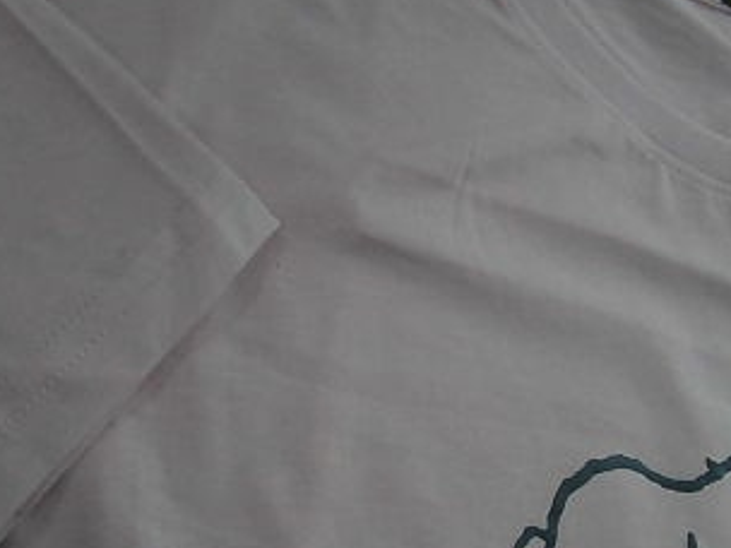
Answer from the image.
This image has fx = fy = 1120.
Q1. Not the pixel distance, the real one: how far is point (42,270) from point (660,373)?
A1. ~6.6 inches.

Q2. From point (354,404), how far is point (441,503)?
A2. ~1.2 inches.

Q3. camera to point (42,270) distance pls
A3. ~9.2 inches.

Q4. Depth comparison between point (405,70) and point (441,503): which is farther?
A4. Point (405,70).

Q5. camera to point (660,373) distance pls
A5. ~12.1 inches.

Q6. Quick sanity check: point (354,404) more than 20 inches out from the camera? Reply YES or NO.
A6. NO.

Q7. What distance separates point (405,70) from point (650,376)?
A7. ~4.2 inches.

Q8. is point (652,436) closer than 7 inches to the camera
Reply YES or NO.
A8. NO.

